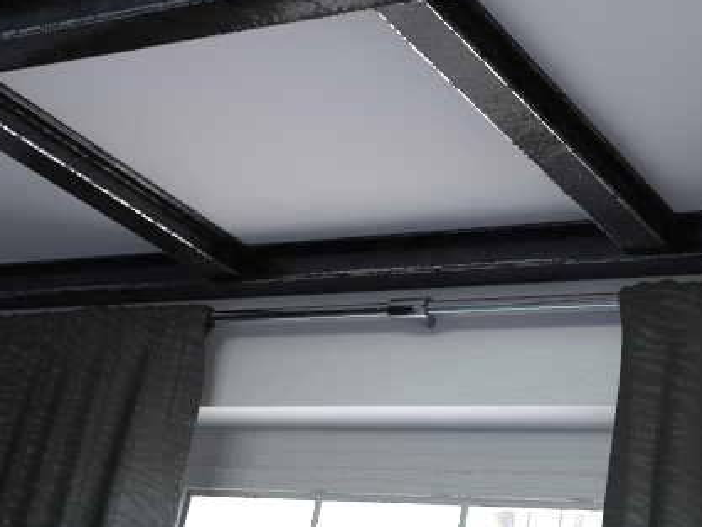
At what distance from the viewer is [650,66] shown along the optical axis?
1.98m

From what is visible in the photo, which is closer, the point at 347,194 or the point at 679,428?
the point at 679,428

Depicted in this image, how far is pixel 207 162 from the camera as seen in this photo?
256 centimetres

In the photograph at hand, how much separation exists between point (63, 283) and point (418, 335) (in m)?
0.89

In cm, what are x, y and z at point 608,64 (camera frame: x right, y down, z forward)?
(35, -27, 199)

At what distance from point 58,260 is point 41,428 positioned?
1.29ft

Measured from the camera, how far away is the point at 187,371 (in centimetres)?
285

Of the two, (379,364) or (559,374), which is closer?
(559,374)

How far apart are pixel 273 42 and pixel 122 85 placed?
1.10 feet

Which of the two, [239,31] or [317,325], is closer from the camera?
[239,31]

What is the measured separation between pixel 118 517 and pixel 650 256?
3.53 feet

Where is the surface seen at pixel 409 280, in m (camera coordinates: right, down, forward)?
(0.11, 0.03, 2.70)

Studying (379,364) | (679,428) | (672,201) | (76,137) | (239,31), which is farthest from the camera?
(379,364)

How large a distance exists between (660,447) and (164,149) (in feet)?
3.15

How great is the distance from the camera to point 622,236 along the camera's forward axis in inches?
93.1

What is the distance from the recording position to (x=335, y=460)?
9.36 feet

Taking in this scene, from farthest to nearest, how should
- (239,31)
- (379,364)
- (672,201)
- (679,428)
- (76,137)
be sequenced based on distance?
1. (379,364)
2. (76,137)
3. (672,201)
4. (679,428)
5. (239,31)

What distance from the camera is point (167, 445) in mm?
2802

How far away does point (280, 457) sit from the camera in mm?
2930

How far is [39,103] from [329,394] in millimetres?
748

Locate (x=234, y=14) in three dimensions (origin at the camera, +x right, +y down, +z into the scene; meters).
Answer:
(-0.15, -0.32, 1.90)

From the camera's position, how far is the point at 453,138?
230 cm

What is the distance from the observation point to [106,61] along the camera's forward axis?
2.27 m
